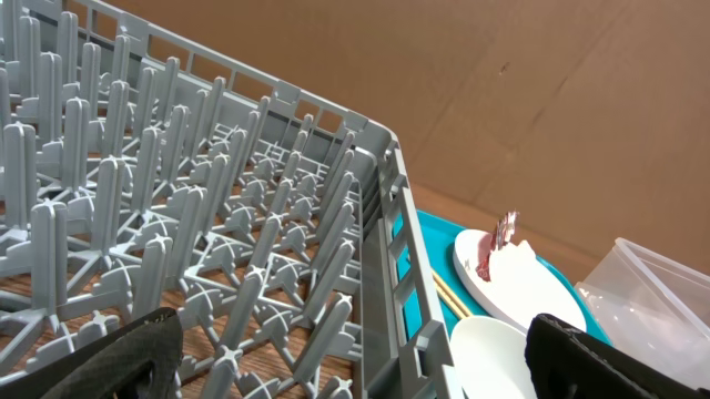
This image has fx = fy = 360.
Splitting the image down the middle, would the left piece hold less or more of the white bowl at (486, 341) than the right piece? less
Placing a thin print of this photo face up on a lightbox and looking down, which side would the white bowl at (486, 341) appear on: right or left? right
